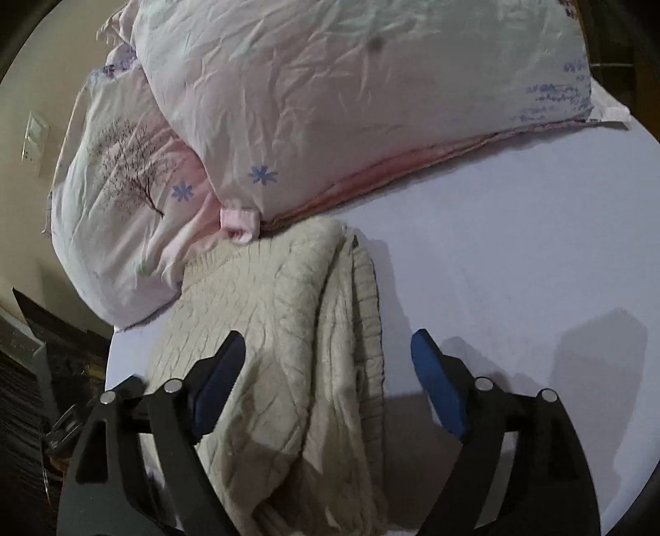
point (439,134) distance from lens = 0.190 metres.
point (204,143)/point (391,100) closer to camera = Point (391,100).
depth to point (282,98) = 0.162 metres.
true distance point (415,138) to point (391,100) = 0.046 metres.
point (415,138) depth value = 0.196 metres.
